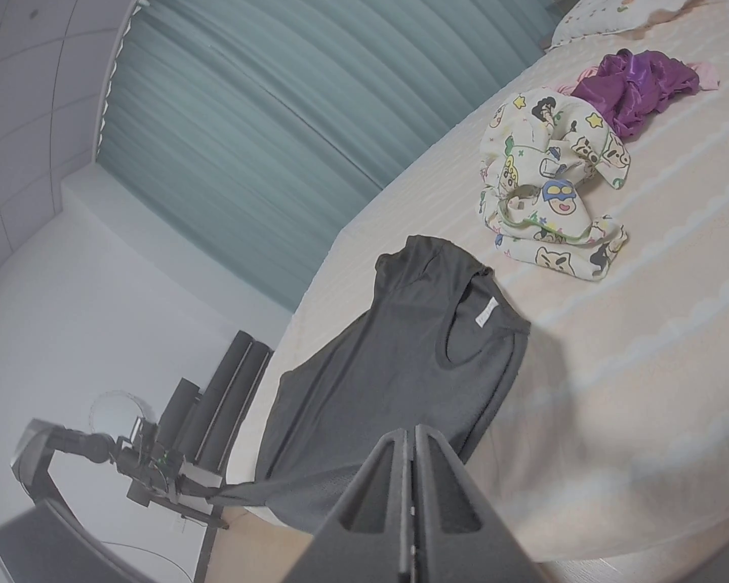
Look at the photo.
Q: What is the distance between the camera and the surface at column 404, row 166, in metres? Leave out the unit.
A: 1.604
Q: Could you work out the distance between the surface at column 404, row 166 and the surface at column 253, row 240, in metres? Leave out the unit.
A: 1.494
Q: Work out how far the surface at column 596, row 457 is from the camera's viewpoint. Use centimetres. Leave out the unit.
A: 11.1
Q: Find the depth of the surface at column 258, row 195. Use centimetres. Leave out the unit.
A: 199.0
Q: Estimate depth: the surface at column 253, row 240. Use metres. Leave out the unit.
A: 2.318
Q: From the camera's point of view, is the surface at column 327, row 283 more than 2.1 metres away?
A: no
